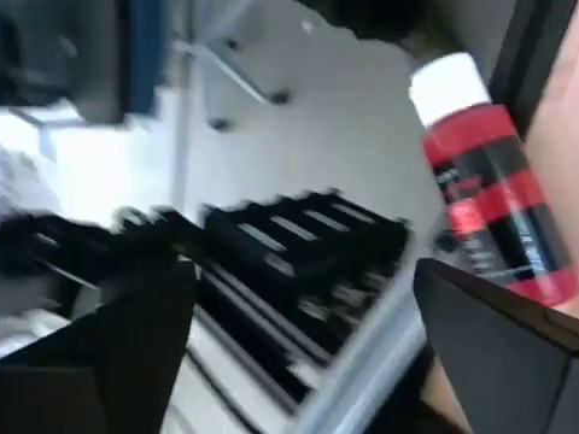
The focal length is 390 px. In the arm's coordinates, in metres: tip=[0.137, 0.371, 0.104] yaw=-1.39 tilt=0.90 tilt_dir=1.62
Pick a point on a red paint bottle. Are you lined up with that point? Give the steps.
Red paint bottle: at (492, 181)
Where the gripper would land if lowered straight down: (455, 230)
Error right in the image ~ 0.010 m
Error up in the image ~ 0.021 m
Image right, in the arm's axes = (cos(yaw), sin(yaw)) = (cos(-1.39), sin(-1.39)) = (0.180, -0.984)
Image up, in the arm's axes = (-sin(yaw), cos(yaw)) = (0.984, 0.180)
Move = error right * image right + error up * image up = 0.010 * (0.180, -0.984) + 0.021 * (0.984, 0.180) = (0.022, -0.006) m
Goal = tip + move = (0.137, 0.371) + (0.022, -0.006) = (0.159, 0.365) m
Distance to move = sqrt(0.022**2 + (-0.006)**2) = 0.023 m
Lined up (within 0.02 m)? 0.023 >= 0.02, so no
